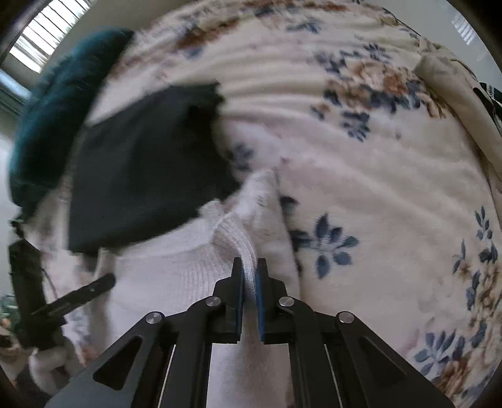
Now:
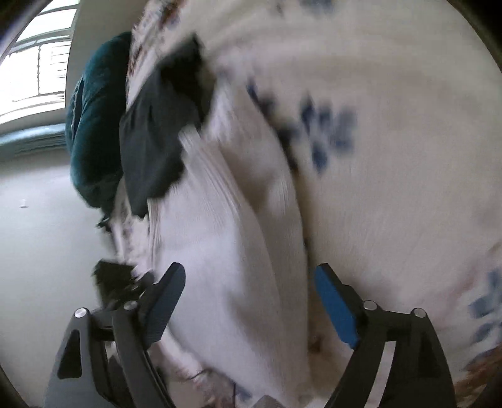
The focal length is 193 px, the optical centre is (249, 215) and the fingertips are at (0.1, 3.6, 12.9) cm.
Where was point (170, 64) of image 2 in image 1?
[200, 105]
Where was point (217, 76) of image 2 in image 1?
[234, 143]
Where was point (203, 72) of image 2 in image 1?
[215, 127]
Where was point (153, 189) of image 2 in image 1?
[111, 235]
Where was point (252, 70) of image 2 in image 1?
[278, 162]
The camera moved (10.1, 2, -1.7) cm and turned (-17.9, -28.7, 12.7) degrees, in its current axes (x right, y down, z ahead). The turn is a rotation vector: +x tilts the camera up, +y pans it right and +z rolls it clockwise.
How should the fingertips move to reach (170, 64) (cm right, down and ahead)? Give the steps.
Same point in image 1: (200, 105)
Lens distortion: too large to triangulate
Estimated depth ~ 18.4 cm
Right of the camera ~ -10.6 cm
Down from the camera ~ -20.3 cm
Offset = (right, down, depth) - fingertips = (-10.6, -20.3, 18.4) - (0.1, 3.6, 12.9) = (-10.7, -23.9, 5.5) cm
If I closed now, would that point be between the fingertips? no
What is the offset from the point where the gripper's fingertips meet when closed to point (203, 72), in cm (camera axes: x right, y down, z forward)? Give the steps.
Same point in image 1: (215, 127)
Lens distortion: too large to triangulate
Estimated depth ~ 20.7 cm
Right of the camera ~ -6.4 cm
Down from the camera ~ -19.8 cm
Offset = (right, down, depth) - fingertips = (-6.4, -19.8, 20.7) - (0.1, 3.6, 12.9) = (-6.5, -23.4, 7.8) cm
If I closed now, would that point be between the fingertips? no
